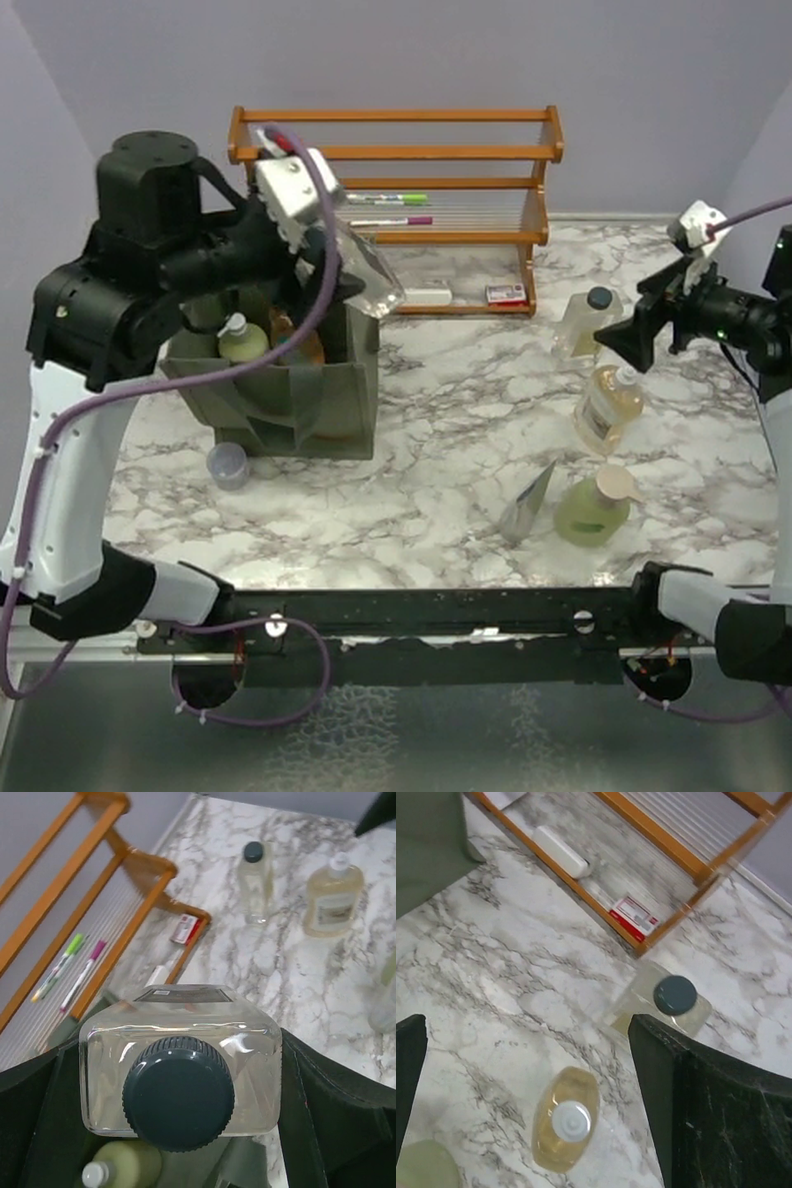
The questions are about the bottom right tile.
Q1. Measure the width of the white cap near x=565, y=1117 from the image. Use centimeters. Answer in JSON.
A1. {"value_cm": 3.0}

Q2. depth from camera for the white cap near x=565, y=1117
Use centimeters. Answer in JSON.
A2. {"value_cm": 26.2}

